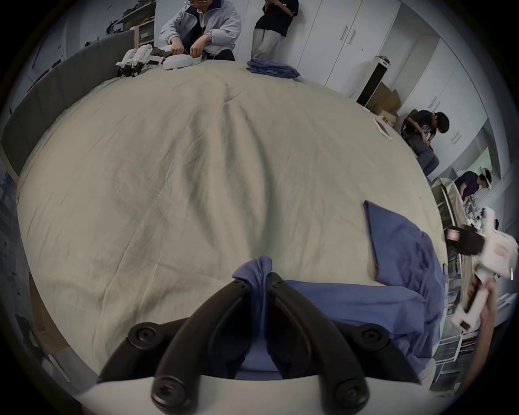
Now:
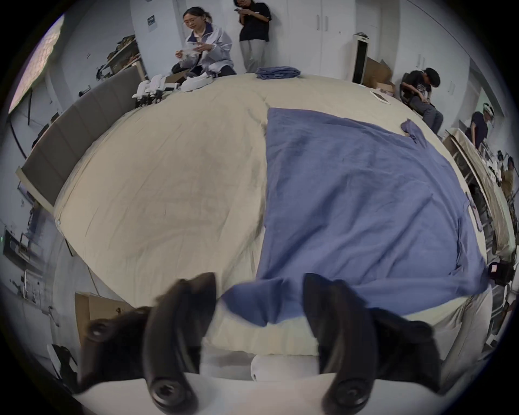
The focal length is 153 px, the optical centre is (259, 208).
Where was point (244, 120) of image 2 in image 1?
[183, 126]
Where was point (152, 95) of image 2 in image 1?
[133, 66]
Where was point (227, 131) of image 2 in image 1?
[154, 142]
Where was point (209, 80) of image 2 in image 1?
[195, 61]
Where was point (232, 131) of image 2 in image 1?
[158, 144]
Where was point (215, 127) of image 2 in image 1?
[148, 131]
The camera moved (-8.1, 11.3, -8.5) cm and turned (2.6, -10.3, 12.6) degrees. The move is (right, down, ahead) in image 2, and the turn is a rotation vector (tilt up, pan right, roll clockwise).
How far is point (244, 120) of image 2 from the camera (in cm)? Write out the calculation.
Same point in image 1: (183, 126)
Lens distortion: too large to triangulate
Estimated depth: about 34.1 cm
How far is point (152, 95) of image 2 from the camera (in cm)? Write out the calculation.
Same point in image 1: (133, 66)
Lens distortion: too large to triangulate
Estimated depth: about 61.3 cm
